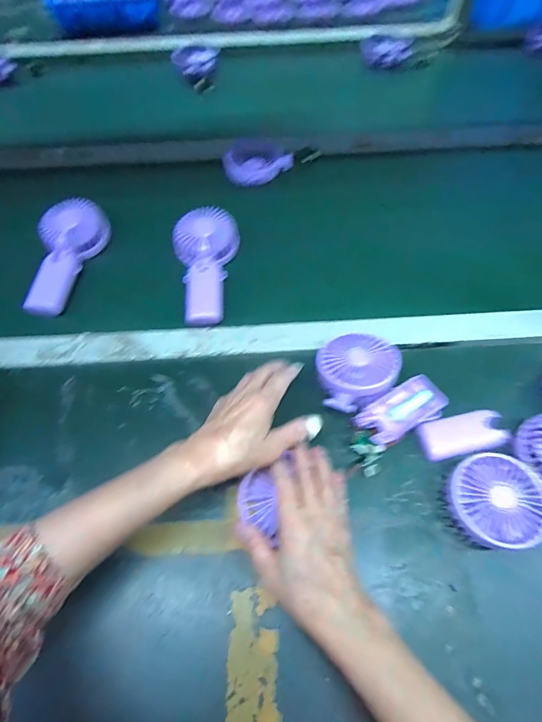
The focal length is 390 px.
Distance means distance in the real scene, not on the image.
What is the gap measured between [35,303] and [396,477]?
1.698 feet

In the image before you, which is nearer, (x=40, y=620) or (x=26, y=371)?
(x=40, y=620)

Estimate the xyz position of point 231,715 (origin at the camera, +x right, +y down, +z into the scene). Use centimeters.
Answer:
(-3.4, 30.3, 33.4)

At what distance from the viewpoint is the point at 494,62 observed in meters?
0.989

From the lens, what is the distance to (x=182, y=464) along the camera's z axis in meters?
0.326

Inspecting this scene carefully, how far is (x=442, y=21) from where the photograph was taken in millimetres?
938

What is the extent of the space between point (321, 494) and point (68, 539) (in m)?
0.210

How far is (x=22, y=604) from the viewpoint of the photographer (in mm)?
283

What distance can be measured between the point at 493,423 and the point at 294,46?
950mm

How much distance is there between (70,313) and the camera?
572mm

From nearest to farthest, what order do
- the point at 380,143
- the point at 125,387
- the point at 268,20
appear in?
the point at 125,387 < the point at 380,143 < the point at 268,20

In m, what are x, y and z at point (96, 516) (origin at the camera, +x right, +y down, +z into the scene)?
(-0.136, 0.122, 0.306)

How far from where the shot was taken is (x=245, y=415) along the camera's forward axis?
35.6 cm

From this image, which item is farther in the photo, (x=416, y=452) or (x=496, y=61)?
(x=496, y=61)

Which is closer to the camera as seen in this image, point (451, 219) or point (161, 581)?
point (161, 581)

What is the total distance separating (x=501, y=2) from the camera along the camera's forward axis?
89.8cm

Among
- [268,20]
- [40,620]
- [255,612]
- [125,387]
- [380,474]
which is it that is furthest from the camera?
[268,20]

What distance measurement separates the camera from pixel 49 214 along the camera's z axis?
1.898 feet

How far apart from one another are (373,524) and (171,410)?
26.3 cm

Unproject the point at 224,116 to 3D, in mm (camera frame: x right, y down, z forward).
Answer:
(-99, -516, 823)

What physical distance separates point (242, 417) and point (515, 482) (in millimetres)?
276

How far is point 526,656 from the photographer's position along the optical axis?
1.151 feet

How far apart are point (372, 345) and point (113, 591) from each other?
375 mm
